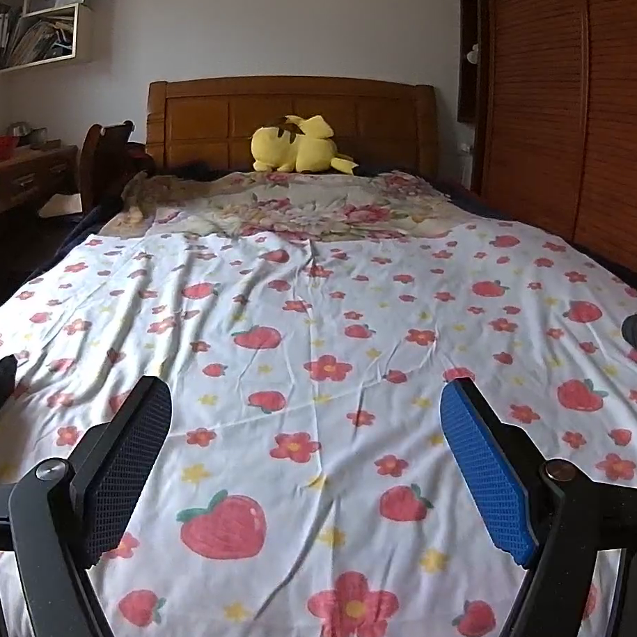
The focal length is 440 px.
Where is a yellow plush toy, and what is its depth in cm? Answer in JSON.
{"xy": [303, 147], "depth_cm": 202.4}
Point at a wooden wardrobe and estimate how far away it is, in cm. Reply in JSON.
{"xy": [631, 115], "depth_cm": 87.9}
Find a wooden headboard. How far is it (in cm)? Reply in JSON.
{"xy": [206, 122], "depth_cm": 207.2}
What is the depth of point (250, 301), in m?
0.794
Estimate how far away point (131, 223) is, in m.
1.385
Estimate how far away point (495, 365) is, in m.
0.580
